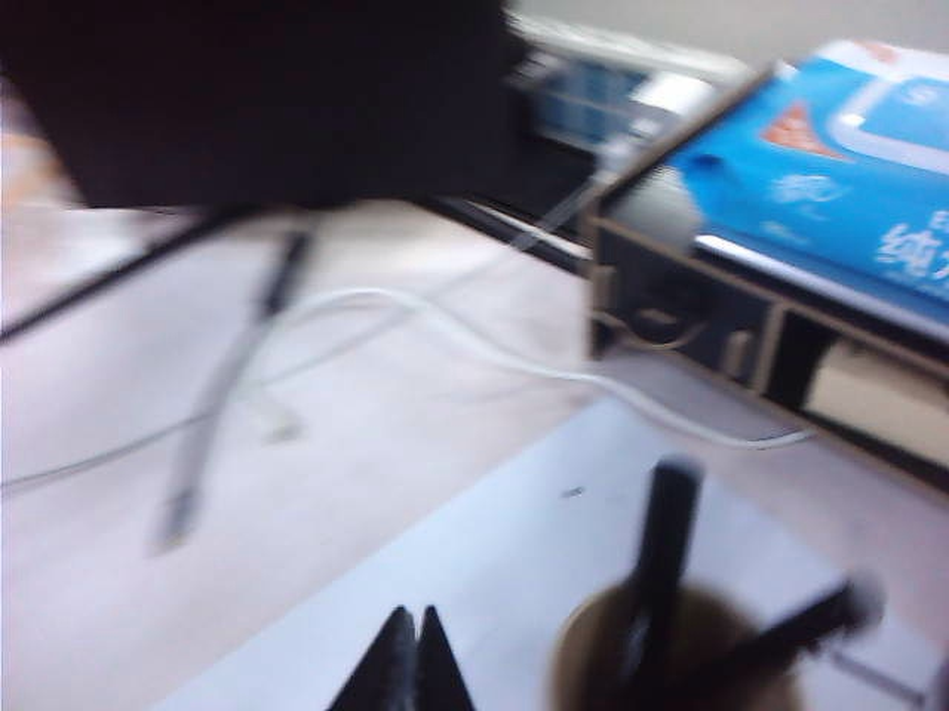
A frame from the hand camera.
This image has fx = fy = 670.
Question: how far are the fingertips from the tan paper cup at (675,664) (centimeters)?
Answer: The gap is 17.6 cm.

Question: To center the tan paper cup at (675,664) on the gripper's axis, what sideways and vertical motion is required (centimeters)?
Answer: Move the gripper 7.4 cm right and 13.5 cm down.

